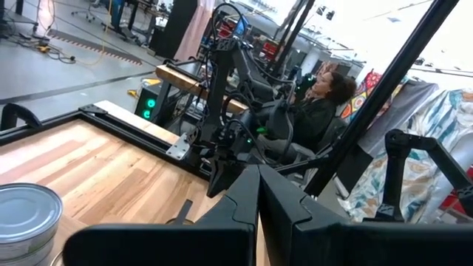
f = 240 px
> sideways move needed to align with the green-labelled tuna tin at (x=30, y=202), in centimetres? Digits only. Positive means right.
-25.9
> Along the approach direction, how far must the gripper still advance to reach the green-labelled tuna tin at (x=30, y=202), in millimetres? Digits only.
141
